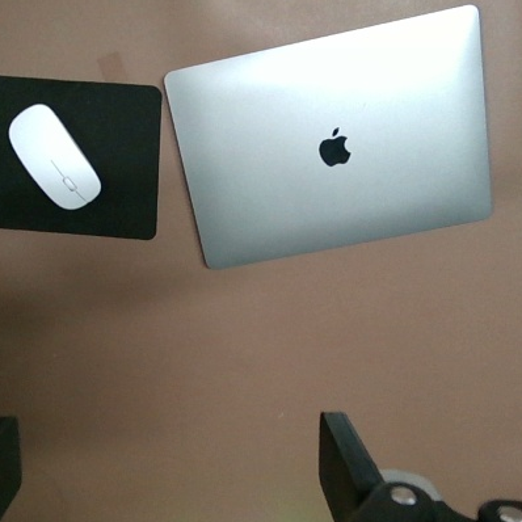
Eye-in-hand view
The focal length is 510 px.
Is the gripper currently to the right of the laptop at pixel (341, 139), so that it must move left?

nope

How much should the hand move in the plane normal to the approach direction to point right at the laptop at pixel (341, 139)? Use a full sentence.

The sideways and vertical offset from the gripper's axis to the laptop at pixel (341, 139) is 14.6 centimetres right and 12.6 centimetres up.

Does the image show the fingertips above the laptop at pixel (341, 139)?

Nope.

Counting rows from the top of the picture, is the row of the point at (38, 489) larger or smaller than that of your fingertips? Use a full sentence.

The row number is larger for the point at (38, 489).

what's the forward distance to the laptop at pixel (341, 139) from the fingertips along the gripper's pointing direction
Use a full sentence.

The approach-axis offset between the TCP and the laptop at pixel (341, 139) is 35.5 centimetres.

